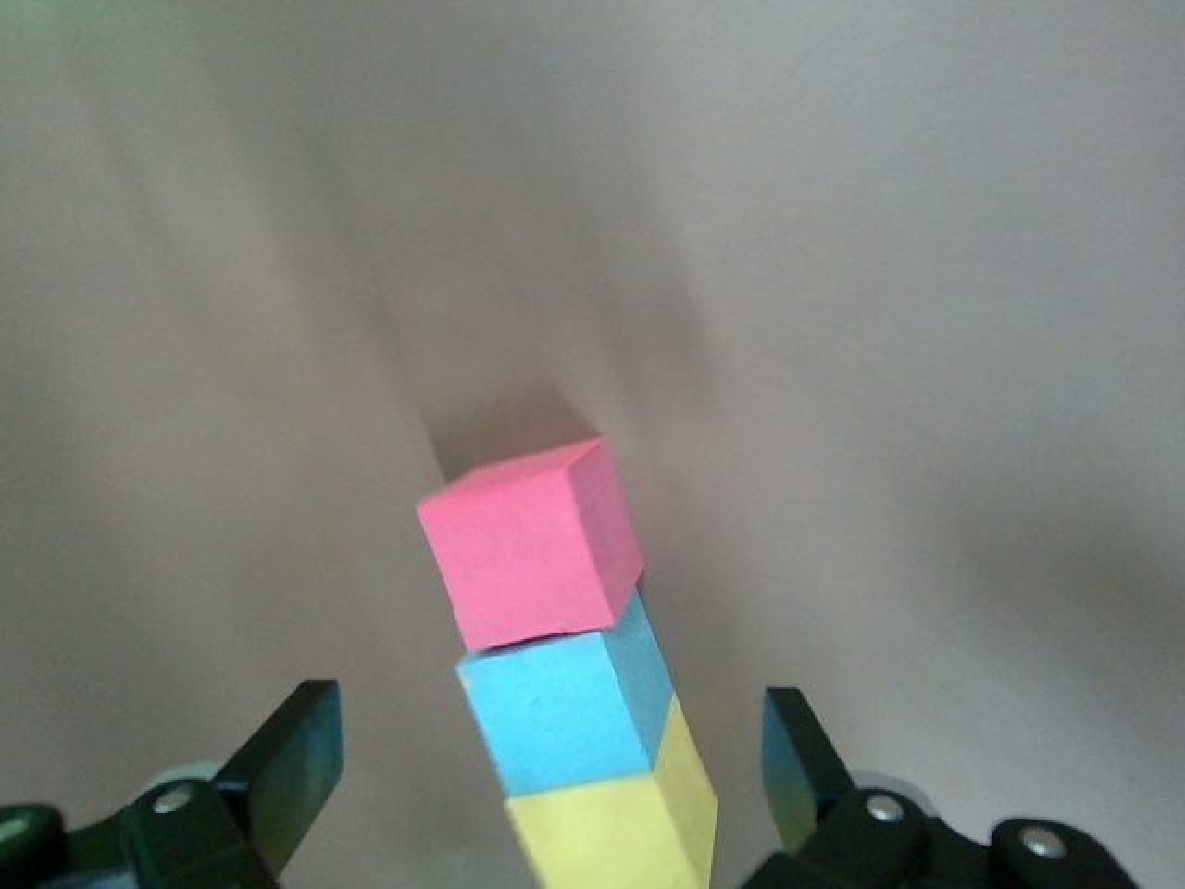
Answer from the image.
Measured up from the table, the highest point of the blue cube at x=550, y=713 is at 5.9 cm.
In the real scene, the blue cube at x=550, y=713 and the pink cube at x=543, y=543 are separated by 6.8 cm, point to point.
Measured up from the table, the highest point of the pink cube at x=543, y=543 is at 5.9 cm.
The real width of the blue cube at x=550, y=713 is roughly 8.1 cm.
